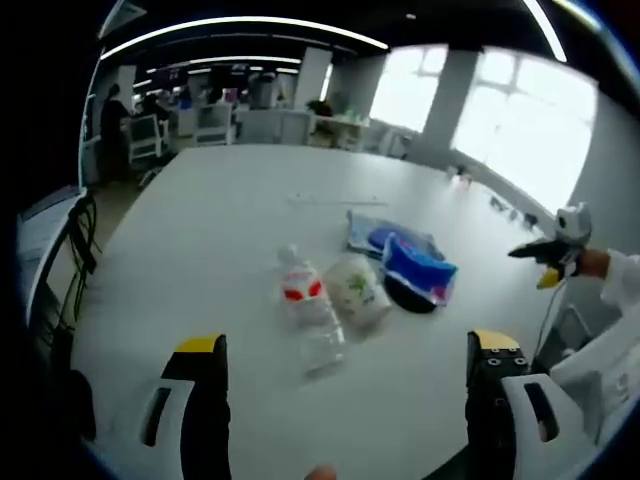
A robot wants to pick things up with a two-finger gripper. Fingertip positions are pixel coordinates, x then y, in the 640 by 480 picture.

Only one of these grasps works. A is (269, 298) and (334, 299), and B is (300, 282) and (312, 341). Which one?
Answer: A

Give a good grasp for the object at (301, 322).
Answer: [[273, 311], [330, 293]]

